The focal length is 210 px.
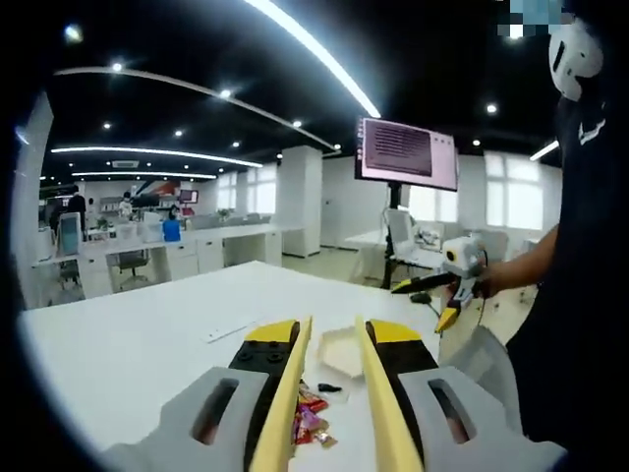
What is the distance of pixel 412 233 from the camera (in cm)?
122.1

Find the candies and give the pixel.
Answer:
(311, 418)

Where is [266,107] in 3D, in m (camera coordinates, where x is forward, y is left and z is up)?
(2.994, 1.092, 2.147)

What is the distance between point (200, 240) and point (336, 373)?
2363mm

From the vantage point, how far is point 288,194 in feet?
15.203

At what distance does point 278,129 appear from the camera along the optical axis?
156.19 inches

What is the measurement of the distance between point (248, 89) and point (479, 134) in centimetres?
433.4

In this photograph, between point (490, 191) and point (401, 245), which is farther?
point (490, 191)

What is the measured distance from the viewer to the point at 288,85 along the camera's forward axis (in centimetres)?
243.7

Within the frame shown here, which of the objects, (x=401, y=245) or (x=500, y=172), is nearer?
(x=401, y=245)

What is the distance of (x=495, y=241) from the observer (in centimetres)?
220.1

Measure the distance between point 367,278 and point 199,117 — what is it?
4.196 m

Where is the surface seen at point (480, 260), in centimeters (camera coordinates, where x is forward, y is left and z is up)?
(31.3, -28.0, -5.2)

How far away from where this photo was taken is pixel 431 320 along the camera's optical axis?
0.644 metres

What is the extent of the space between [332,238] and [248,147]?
3274mm

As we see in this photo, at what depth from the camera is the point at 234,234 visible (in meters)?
2.775

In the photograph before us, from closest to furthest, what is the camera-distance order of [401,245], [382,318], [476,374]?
[476,374]
[382,318]
[401,245]

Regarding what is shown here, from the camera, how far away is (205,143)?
13.438 ft
